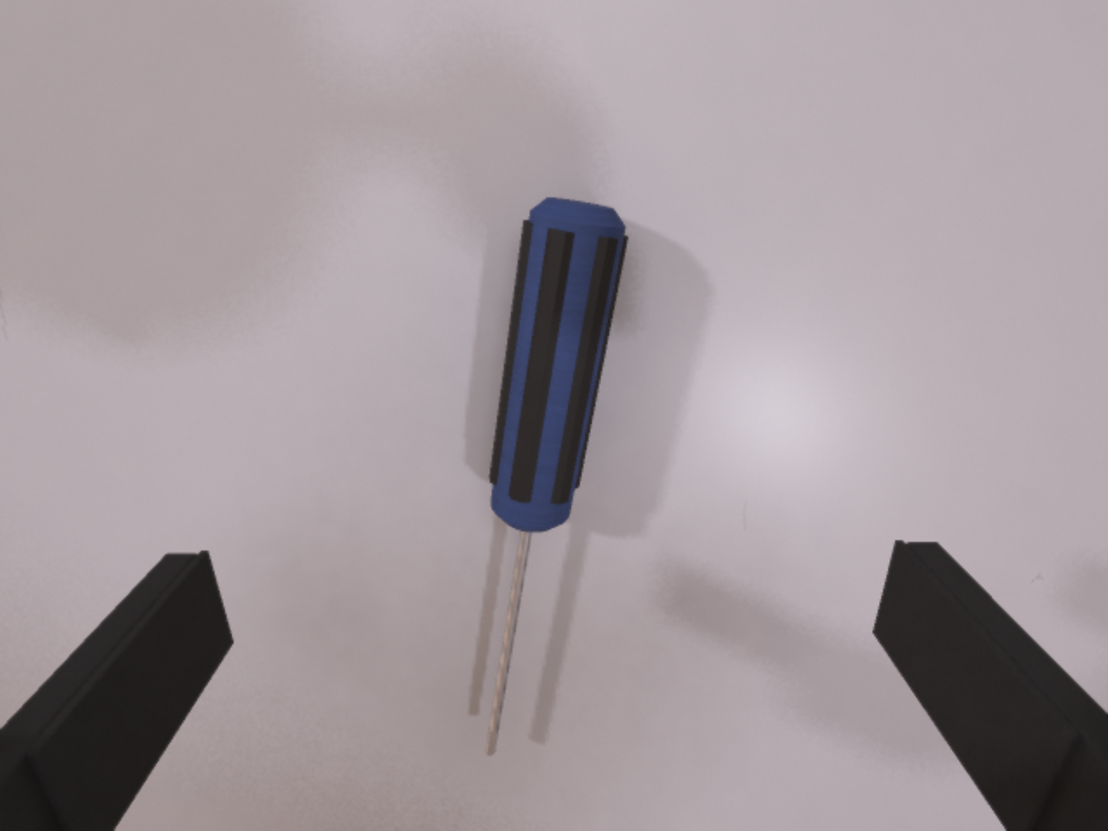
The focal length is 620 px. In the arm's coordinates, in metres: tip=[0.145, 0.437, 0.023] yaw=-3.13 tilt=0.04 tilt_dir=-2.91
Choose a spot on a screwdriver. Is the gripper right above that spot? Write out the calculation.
Screwdriver: at (551, 380)
Spot straight below the gripper: (544, 455)
Error right in the image ≈ 0.002 m
Error up in the image ≈ 0.017 m
Image right, in the arm's axes = (cos(yaw), sin(yaw)) = (cos(-3.13), sin(-3.13)) = (-1.000, -0.012)
Image up, in the arm's axes = (-sin(yaw), cos(yaw)) = (0.012, -1.000)
Move = error right × image right + error up × image up = 0.002 × (-1.000, -0.012) + 0.017 × (0.012, -1.000) = (-0.002, -0.017) m
Target = tip + move = (0.145, 0.437) + (-0.002, -0.017) = (0.143, 0.420) m
Length of the move = √((-0.002)² + (-0.017)²) = 0.017 m
Lined up (within 0.02 m)? 0.017 < 0.02, so yes
